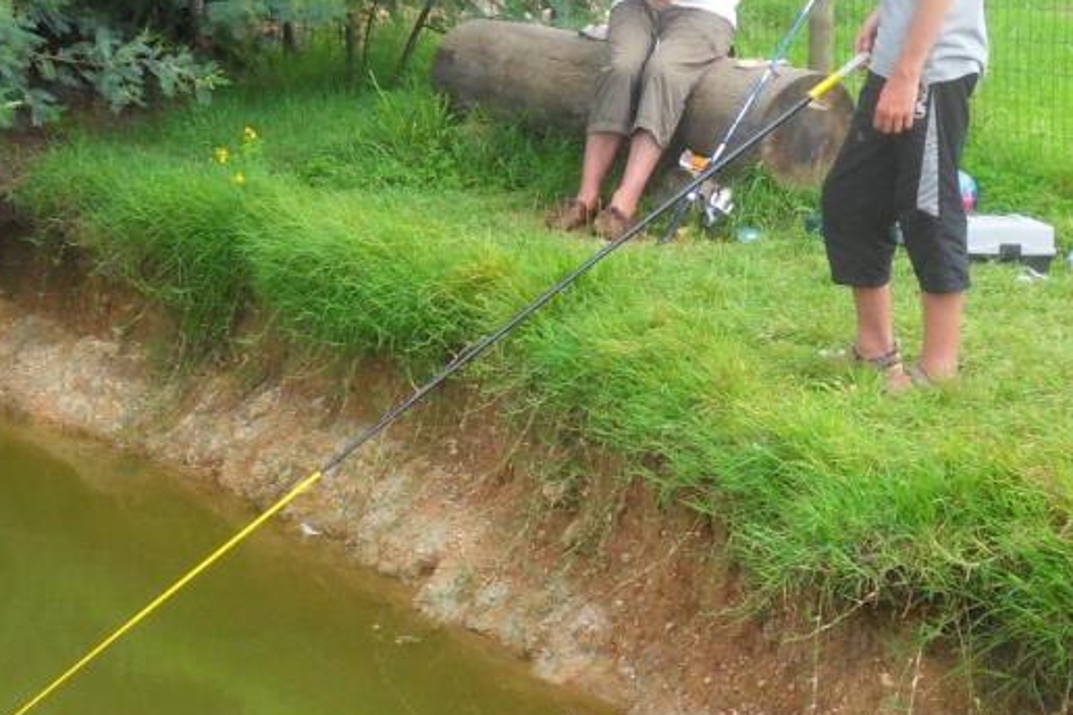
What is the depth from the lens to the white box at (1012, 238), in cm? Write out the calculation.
Edge pixels: (966, 232), (1058, 247)
Actual span across the line of sight ≈ 29.0 cm
Apparent span = sqrt((1058 - 966)^2 + (247 - 232)^2) = 93 px
Focal length ≈ 2420 px
Distance = focal length * actual span / apparent span = 2420 * 29.0 / 93 = 754.6 cm
